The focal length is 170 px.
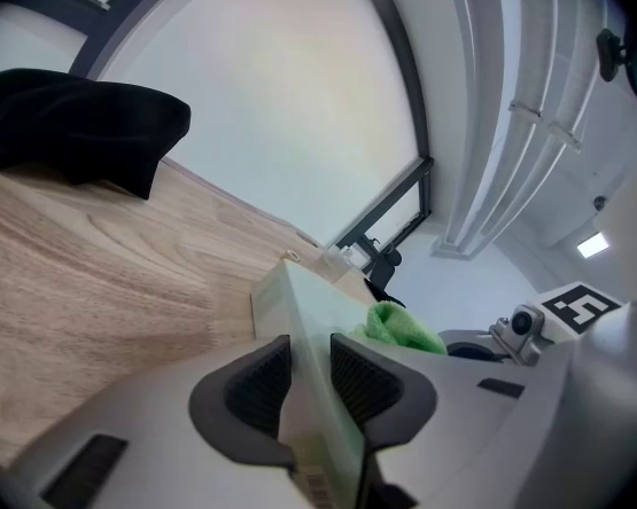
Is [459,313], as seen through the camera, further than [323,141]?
Yes

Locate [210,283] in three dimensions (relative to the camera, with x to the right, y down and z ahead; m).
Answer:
(-0.098, 0.027, 0.141)

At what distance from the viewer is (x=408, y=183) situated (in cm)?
123.4

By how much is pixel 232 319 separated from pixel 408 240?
7.165ft

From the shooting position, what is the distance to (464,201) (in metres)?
1.458

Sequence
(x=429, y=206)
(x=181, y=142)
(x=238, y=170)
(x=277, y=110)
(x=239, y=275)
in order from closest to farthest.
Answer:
(x=239, y=275), (x=181, y=142), (x=277, y=110), (x=238, y=170), (x=429, y=206)

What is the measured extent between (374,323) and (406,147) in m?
1.366

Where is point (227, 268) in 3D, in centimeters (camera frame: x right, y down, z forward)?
(-9.9, 1.6, 17.5)

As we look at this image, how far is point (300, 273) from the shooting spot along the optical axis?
0.553 feet

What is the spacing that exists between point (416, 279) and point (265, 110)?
2.848 meters

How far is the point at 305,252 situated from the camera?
1.468ft

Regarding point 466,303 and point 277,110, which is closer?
point 277,110

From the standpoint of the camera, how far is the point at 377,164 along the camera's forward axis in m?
1.046

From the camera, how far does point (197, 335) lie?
0.324ft

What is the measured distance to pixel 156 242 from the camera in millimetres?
116

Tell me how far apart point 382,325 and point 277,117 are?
2.586ft

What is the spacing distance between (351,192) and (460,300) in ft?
8.029

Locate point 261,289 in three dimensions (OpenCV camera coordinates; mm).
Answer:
(-57, 35, 166)

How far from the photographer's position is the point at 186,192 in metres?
0.203

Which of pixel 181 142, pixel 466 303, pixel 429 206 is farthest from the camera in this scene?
pixel 466 303

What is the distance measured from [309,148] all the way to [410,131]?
76.7cm

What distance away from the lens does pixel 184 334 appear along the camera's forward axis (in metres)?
0.091

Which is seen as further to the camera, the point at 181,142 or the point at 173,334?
the point at 181,142
